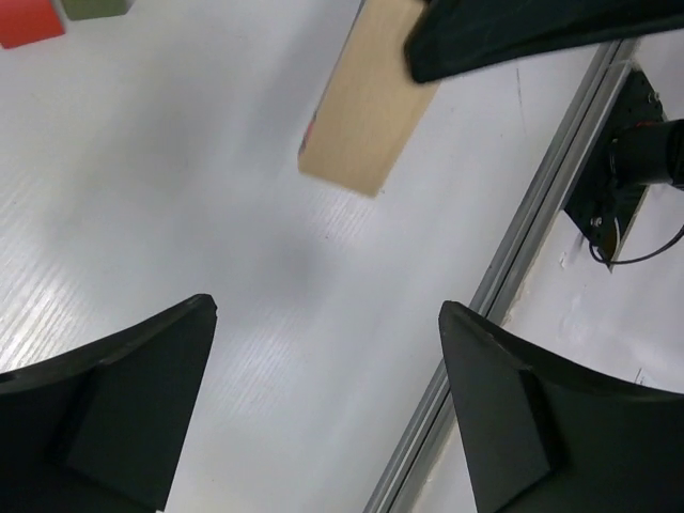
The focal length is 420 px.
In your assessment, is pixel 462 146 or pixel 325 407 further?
pixel 462 146

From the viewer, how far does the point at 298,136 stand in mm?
294

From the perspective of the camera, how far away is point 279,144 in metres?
0.29

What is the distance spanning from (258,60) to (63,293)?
0.19m

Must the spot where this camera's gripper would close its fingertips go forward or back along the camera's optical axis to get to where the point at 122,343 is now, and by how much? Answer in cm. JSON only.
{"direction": "back", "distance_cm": 5.0}

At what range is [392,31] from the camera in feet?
0.38

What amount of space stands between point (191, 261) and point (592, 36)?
0.771 feet

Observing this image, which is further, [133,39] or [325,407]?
[325,407]

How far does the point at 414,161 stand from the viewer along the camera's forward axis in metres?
0.34

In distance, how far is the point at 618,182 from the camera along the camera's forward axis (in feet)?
1.50

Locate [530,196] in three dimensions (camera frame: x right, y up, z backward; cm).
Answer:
(18.7, 6.4, -41.4)

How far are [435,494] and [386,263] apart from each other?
0.22 metres

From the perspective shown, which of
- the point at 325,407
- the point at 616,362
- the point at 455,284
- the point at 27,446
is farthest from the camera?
the point at 616,362

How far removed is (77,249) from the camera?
0.24 metres

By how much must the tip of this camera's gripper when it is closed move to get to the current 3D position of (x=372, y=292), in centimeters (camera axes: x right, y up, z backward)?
(3.0, -0.9, -18.6)

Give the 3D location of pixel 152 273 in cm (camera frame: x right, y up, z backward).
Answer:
(-11.7, -0.8, -25.8)

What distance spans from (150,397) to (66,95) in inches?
8.08

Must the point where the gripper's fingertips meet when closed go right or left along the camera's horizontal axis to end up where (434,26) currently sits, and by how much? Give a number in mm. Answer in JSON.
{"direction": "right", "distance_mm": 31}

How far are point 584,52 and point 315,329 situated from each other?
0.40 meters

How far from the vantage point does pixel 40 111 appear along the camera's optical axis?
22.4 cm

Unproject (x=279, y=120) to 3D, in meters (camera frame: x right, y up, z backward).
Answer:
(-0.043, 0.096, -0.287)

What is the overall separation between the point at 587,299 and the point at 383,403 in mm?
278

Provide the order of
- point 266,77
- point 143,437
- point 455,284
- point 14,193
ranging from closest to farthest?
point 143,437 → point 14,193 → point 266,77 → point 455,284

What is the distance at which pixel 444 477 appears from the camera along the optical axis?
388mm

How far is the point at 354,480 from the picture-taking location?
13.58 inches

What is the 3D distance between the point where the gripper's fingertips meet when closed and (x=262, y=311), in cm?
15.4
